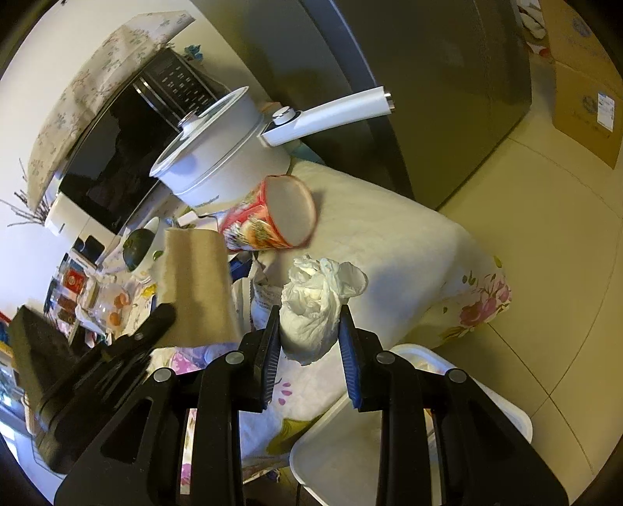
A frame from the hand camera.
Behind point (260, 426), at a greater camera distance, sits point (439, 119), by 15.6 centimetres.
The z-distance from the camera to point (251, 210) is 26.0 centimetres.
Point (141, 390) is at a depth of 5.2 centimetres.
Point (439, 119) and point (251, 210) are 38.9 centimetres apart.
